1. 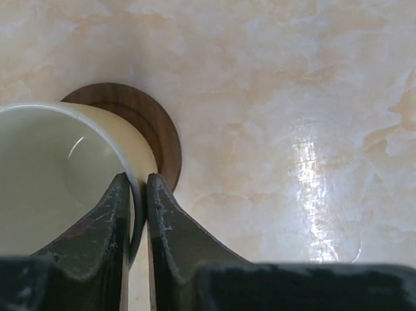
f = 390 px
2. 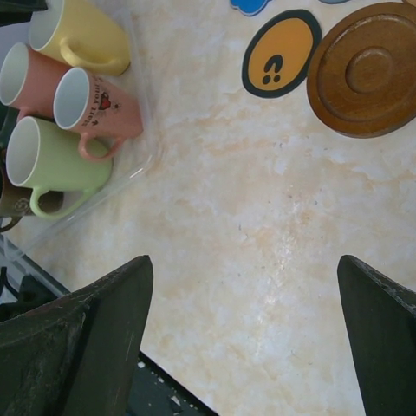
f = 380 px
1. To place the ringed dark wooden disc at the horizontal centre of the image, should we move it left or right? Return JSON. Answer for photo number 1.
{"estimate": "right"}
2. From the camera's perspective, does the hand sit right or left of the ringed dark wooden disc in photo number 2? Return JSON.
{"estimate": "left"}
